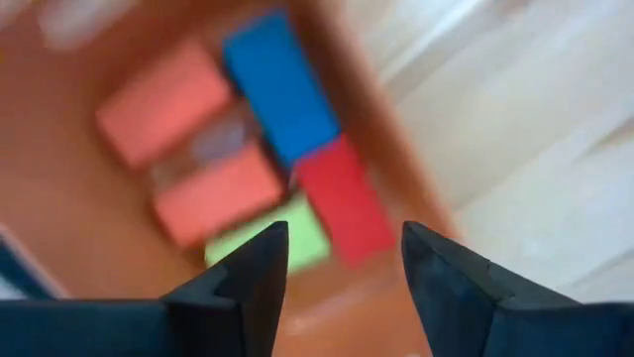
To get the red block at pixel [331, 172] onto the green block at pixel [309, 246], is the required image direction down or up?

down

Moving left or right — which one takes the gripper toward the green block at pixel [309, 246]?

left

